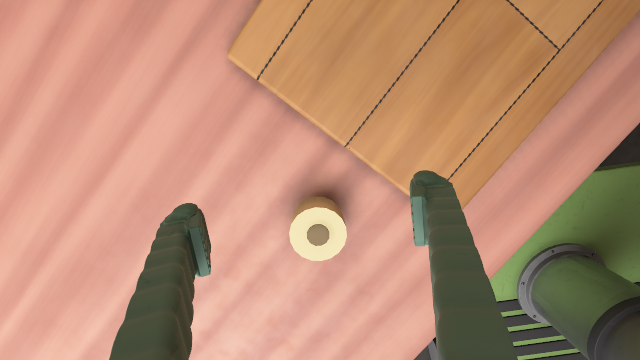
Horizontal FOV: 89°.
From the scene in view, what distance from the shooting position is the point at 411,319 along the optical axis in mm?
481

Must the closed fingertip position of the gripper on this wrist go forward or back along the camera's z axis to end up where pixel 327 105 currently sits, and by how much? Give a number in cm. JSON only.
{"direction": "forward", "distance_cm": 15.5}

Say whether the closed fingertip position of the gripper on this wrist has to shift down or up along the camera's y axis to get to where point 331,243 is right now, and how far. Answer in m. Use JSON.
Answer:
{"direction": "down", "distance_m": 0.054}

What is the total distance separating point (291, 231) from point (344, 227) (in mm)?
64

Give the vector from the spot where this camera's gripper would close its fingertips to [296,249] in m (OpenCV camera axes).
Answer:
(-0.021, 0.061, 0.167)

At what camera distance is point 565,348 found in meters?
0.77

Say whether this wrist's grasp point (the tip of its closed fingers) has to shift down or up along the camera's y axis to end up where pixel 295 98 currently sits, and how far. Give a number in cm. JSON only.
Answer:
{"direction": "up", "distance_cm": 11.9}

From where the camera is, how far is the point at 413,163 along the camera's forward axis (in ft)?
1.33

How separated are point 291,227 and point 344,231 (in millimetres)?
64

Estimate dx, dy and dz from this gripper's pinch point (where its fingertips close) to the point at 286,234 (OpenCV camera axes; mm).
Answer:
(-38, 50, 211)

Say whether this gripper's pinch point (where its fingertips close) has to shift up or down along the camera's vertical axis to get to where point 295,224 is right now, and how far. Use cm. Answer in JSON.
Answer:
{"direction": "down", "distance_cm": 2.9}

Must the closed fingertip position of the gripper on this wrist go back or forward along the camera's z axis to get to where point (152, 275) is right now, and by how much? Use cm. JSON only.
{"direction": "back", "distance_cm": 9.2}

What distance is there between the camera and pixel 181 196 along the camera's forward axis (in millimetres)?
427

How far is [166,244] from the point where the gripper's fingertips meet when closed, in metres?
0.10

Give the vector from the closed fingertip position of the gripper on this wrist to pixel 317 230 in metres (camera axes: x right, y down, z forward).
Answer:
(0.005, 0.037, 0.160)

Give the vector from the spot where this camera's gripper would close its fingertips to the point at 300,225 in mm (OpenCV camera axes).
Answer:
(-16, 31, 160)

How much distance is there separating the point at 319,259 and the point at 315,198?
77 millimetres

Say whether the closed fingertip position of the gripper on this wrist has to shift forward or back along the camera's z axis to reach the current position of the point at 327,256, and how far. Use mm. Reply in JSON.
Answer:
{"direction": "forward", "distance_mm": 170}

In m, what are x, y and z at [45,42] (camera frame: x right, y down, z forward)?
(-0.317, -0.159, 0.378)

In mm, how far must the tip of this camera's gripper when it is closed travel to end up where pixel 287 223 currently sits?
213
